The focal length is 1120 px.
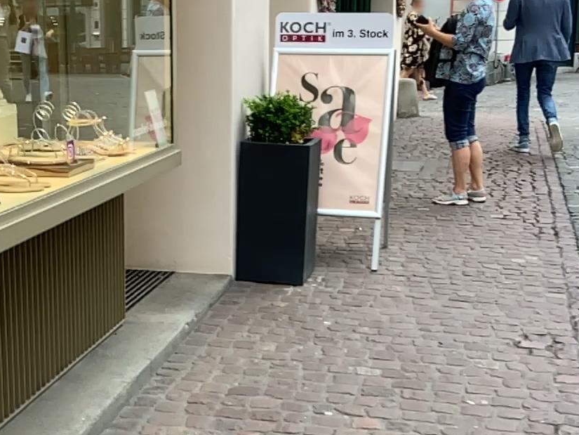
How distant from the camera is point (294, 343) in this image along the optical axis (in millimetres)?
4579

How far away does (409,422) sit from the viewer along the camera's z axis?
3.78 m

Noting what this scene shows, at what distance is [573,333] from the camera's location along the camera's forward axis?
4864mm

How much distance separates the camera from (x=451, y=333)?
4819 mm

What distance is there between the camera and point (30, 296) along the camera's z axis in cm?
358

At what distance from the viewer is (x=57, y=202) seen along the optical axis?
306cm
